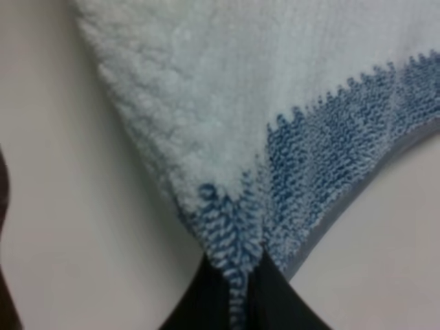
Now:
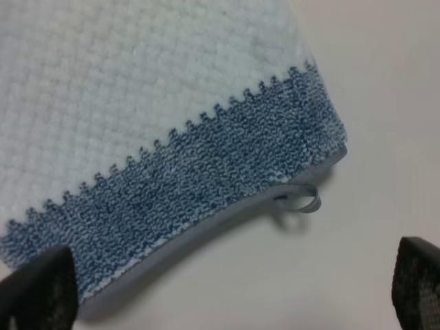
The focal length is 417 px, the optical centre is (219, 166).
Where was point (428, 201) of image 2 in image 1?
out of view
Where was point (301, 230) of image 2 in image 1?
out of view
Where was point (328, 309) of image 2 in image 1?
out of view
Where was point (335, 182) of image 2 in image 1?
out of view
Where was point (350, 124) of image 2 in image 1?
out of view
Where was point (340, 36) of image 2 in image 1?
out of view
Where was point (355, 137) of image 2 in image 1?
out of view
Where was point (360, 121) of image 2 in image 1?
out of view
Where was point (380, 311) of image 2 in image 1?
out of view
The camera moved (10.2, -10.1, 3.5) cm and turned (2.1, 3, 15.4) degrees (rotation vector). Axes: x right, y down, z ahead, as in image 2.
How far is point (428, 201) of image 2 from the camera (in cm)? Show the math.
Same point in image 1: out of view, so can't triangulate
Depth ≈ 23.7 cm
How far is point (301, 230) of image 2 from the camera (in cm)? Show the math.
Same point in image 1: out of view, so can't triangulate
Depth ≈ 22.7 cm
